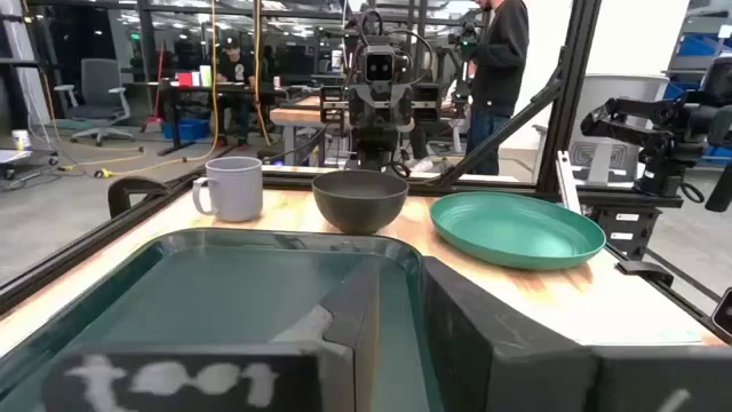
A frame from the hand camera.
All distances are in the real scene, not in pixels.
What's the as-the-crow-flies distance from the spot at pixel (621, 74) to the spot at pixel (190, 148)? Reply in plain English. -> Just about 4668 millimeters.
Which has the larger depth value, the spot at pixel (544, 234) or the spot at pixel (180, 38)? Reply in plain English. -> It would be the spot at pixel (180, 38).
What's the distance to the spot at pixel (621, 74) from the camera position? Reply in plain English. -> I'd estimate 2435 millimeters.
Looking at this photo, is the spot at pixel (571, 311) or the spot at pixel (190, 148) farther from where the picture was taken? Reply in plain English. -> The farther one is the spot at pixel (190, 148).
